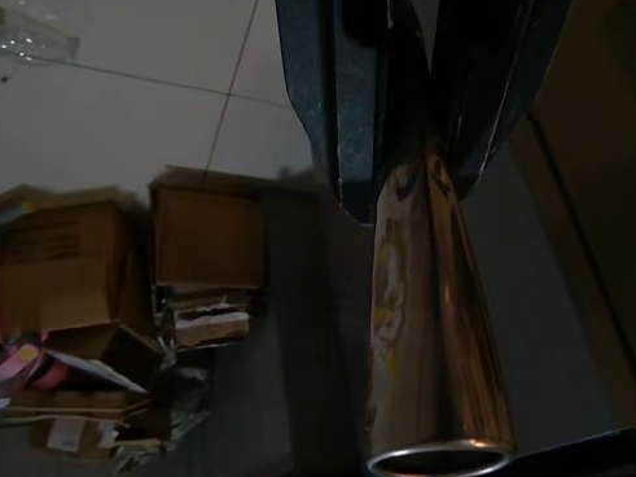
### Work out how far point (222,105) is from the camera's viewpoint.
about 1158 millimetres

### Point (52,350) is how far from point (343,344)?
about 742 millimetres

### Of the two, point (343,344) and point (74,423), which is closest to the camera?
point (343,344)

### In this picture, how far from the camera is point (148,73)?
about 1062 millimetres

